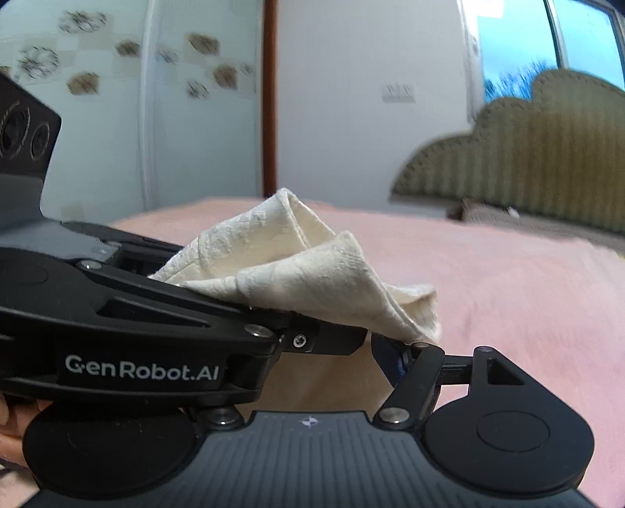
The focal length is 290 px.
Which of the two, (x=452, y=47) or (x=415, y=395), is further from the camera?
(x=452, y=47)

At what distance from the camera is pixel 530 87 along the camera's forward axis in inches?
39.54

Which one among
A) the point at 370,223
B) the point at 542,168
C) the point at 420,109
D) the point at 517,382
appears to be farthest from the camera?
the point at 420,109

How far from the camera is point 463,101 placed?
120.7cm

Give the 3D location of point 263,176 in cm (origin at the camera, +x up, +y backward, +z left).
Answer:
(61.9, -184.8, 32.0)

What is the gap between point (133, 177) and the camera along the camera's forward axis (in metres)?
1.02

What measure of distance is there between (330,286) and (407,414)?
0.129 feet

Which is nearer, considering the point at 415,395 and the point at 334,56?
the point at 415,395

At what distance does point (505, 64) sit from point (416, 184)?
0.92 m

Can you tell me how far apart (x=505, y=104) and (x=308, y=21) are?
1.32 meters

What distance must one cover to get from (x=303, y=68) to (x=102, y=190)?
1403 millimetres

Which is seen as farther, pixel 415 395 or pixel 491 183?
pixel 491 183

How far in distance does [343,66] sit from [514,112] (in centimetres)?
101.2

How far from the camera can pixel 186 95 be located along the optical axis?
1161mm

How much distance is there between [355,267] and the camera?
7.9 cm

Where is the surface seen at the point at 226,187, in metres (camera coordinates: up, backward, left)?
(0.466, -1.560, 0.478)

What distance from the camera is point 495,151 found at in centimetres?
118.9

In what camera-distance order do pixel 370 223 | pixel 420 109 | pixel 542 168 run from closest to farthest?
pixel 370 223 → pixel 542 168 → pixel 420 109

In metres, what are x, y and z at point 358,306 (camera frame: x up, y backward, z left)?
(-0.010, -0.083, -0.013)

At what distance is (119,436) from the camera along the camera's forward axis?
0.04m

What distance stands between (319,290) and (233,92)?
5.796 ft

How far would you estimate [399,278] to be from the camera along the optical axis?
416 millimetres

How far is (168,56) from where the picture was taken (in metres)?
1.00
